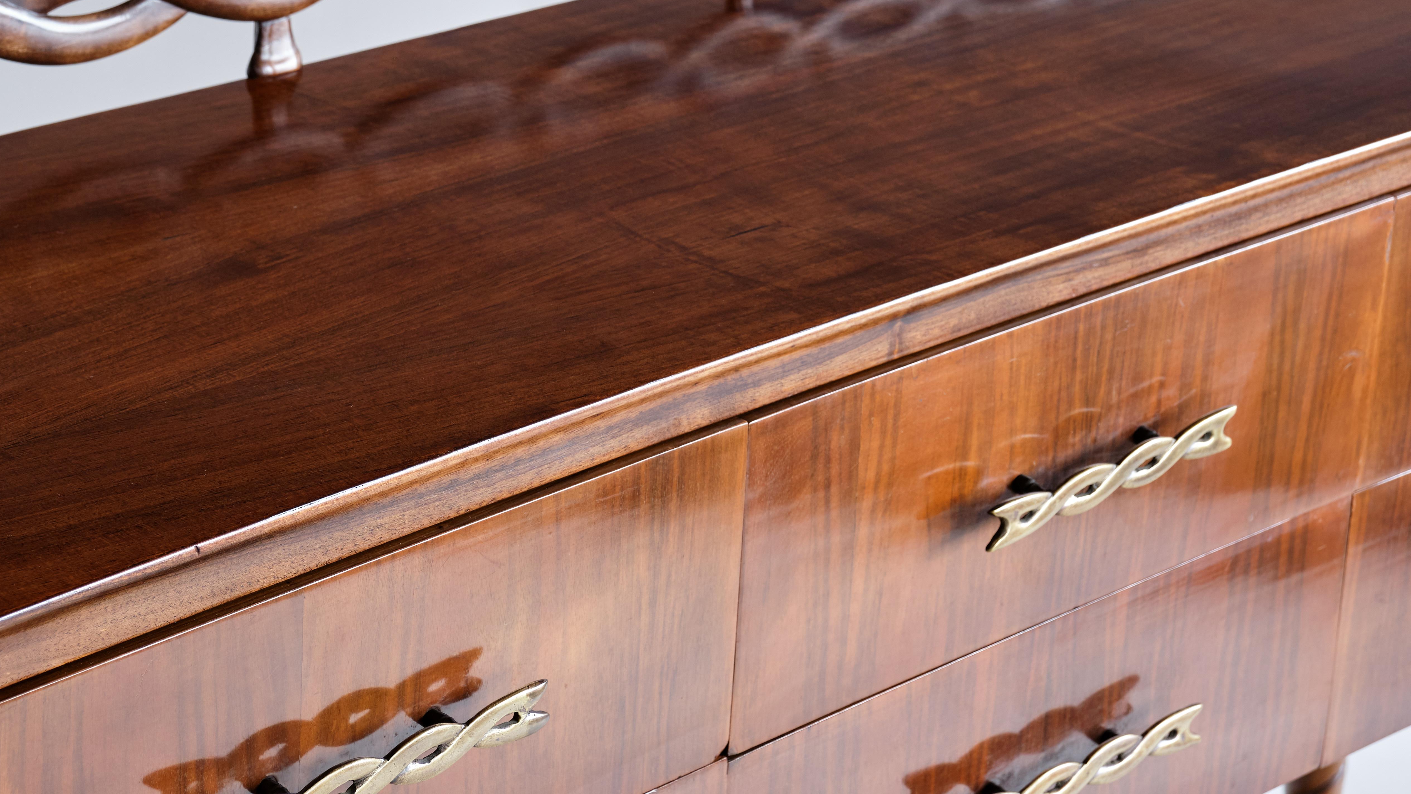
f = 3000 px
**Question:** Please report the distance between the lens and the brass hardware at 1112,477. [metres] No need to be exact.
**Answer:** 1.6 m

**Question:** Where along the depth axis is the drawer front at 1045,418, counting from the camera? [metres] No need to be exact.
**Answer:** 1.6 m

